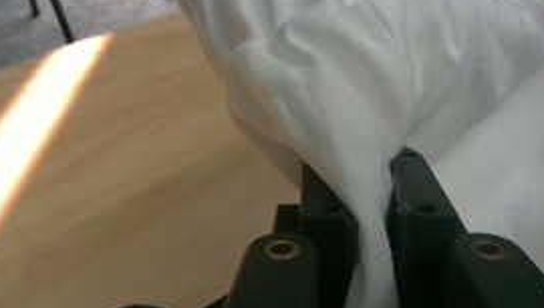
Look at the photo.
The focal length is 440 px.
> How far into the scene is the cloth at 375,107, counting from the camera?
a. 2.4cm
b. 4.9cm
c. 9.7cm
c
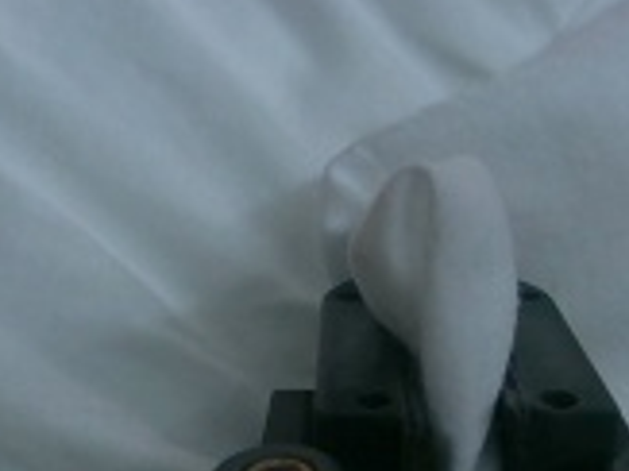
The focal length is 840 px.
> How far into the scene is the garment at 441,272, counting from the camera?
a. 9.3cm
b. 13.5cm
a
